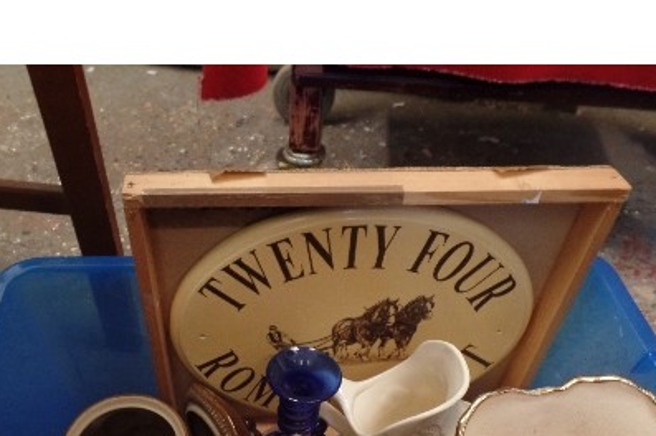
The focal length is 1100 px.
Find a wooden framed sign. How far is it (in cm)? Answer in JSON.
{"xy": [362, 266], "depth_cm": 83.1}
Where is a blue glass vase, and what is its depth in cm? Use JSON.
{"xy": [299, 393], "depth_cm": 82.8}
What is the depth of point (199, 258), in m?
0.818
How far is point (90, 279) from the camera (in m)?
0.948
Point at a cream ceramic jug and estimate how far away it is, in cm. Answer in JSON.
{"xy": [407, 430], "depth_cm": 78.0}
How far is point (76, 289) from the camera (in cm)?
95.6
